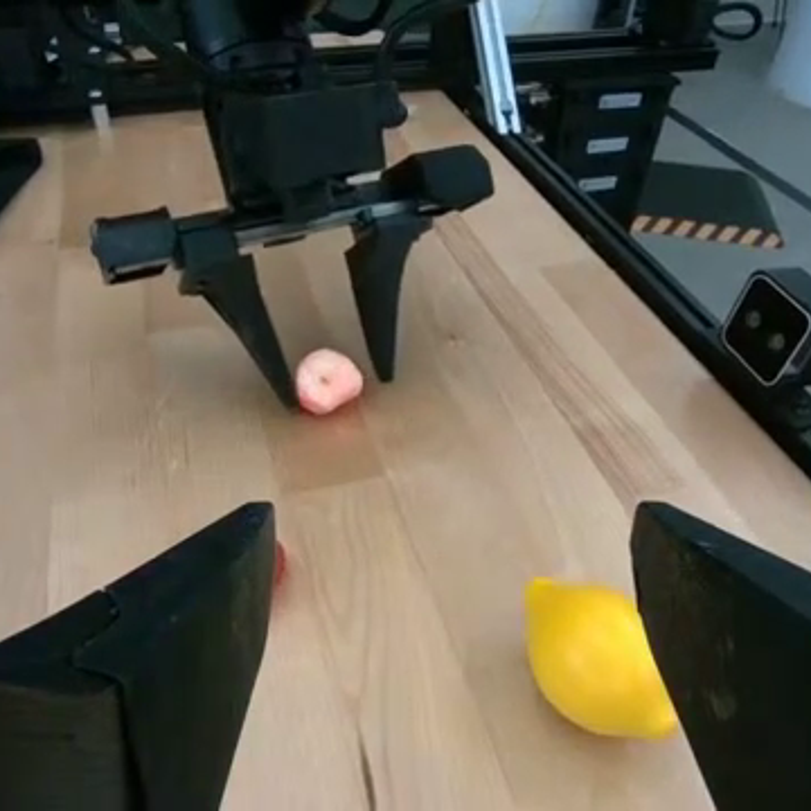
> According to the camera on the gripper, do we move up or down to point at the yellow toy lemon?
down
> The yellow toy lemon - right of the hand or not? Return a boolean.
true
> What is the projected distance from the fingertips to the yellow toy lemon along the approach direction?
9.1 cm
